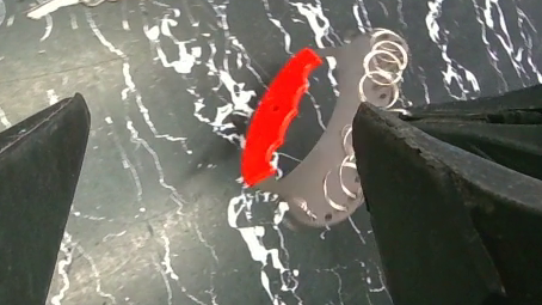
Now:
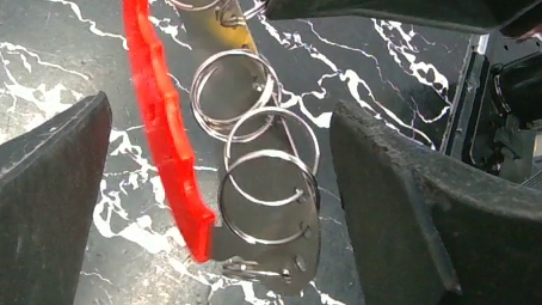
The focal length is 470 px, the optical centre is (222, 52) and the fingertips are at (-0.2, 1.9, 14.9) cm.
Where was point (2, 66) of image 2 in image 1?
[224, 53]
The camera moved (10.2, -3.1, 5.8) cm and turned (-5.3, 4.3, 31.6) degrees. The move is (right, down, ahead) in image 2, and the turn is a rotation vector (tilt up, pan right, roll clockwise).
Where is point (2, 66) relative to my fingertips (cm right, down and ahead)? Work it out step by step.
Same point in image 1: (224, 53)
Lens distortion: small
Without the rotation = (224, 53) rotated by (5.3, -4.3, -31.6) degrees = (179, 20)
Parallax in x = 179 − 2 = 177 px
Pixels from centre = 179 − 222 = -43 px
Depth = (focal length × move right − pixels from centre × move ahead) ÷ parallax = (470 × 10.2 − (-43) × 5.8) ÷ 177 = (4794 − (-249.4)) ÷ 177 = 5043.4 ÷ 177 = 28.5 cm
Right of the camera = (x − centre x) × depth ÷ focal length = (2 − 222) × 28.5 ÷ 470 = -13.3 cm
Down from the camera = (y − centre y) × depth ÷ focal length = (66 − 52) × 28.5 ÷ 470 = 0.8 cm
From the fingertips = (right, down, depth) − fingertips = (-13.3, 0.8, 28.5) − (-0.2, 1.9, 14.9) = (-13.1, -1.1, 13.6) cm
Is that point where the fingertips would close? no
